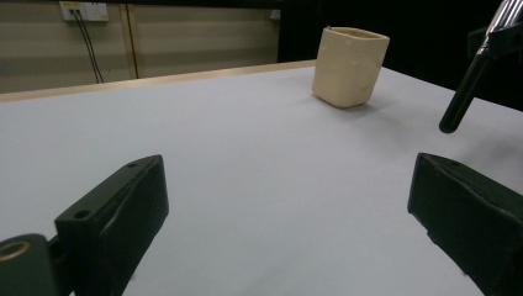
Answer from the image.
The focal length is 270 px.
viewer distance to the cup at (x=353, y=47): 15 inches
true width of the cup at (x=353, y=47): 4 inches
